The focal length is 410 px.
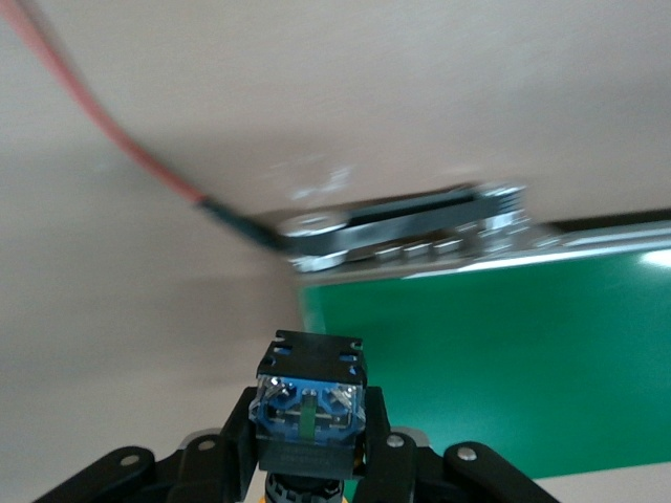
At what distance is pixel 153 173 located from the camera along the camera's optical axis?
0.758 ft

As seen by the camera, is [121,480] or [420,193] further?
[420,193]

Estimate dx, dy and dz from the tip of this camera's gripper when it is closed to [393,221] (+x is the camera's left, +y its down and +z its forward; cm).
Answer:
(-3.7, -7.9, 3.0)

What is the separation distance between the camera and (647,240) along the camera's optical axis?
198mm

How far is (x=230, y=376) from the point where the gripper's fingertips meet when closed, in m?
0.143

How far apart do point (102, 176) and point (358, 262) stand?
0.512 feet

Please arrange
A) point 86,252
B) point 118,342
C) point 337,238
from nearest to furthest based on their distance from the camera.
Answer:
point 337,238
point 86,252
point 118,342

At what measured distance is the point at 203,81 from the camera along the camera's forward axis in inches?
8.47

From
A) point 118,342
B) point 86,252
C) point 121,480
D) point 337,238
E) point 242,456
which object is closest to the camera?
point 121,480

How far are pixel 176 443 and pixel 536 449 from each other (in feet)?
0.826

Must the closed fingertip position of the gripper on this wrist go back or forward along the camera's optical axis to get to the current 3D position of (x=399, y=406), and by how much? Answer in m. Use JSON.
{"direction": "forward", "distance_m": 0.057}

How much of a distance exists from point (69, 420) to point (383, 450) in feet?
0.928

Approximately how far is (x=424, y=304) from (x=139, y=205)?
172 mm

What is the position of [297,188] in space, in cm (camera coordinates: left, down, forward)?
(2.5, -4.0, 24.0)

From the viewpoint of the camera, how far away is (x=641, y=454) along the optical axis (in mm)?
244

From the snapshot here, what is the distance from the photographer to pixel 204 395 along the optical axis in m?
0.293

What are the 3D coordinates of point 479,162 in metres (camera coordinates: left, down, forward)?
(-0.084, -0.056, 0.242)

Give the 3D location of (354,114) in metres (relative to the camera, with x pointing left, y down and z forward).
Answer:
(-0.009, -0.079, 0.227)

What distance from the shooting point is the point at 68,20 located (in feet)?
0.657

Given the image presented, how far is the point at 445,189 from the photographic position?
247 mm

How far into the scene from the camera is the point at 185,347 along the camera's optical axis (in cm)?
27.6

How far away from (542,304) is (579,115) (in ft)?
0.388

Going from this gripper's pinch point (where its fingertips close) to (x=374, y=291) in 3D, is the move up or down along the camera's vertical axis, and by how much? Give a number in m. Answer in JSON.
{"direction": "up", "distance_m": 0.045}

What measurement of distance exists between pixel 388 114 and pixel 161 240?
154mm

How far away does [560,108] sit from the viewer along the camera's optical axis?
234mm

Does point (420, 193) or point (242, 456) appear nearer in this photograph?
point (242, 456)

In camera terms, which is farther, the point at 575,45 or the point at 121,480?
the point at 575,45
